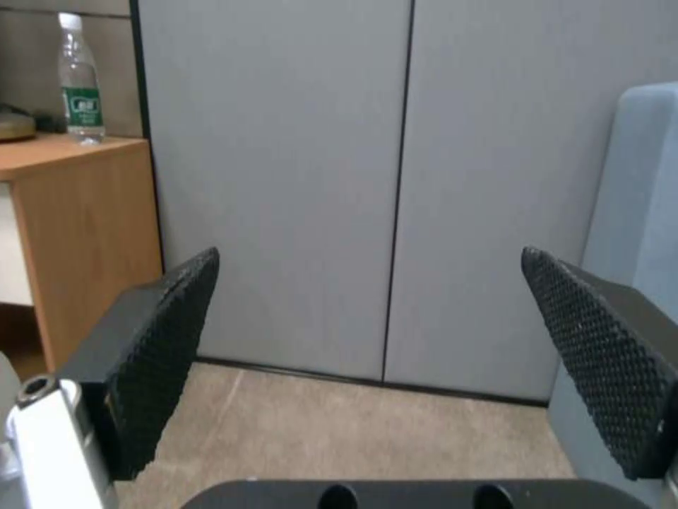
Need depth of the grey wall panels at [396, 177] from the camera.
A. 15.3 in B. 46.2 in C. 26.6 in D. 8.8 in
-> C
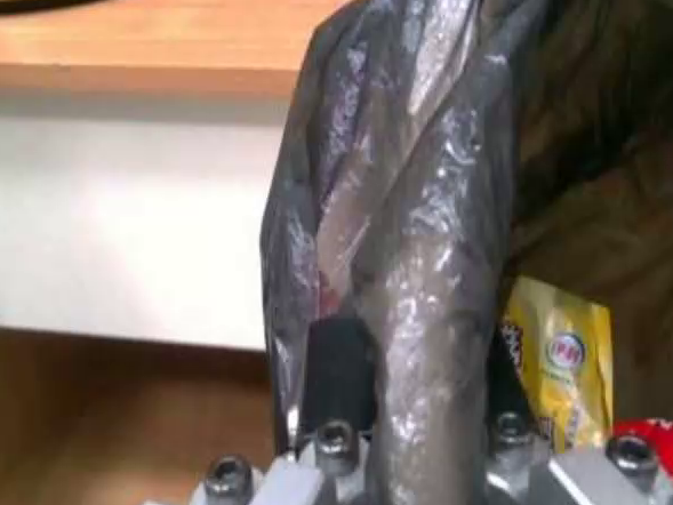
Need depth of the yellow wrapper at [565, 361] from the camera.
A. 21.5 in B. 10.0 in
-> B
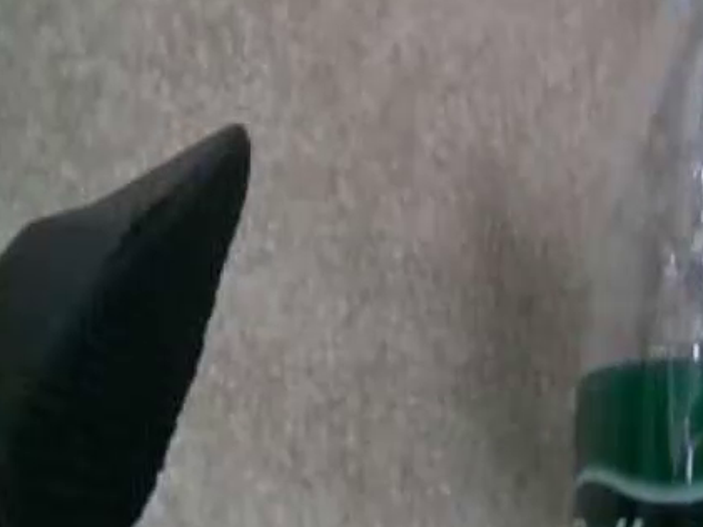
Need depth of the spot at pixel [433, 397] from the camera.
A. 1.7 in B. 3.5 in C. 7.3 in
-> C
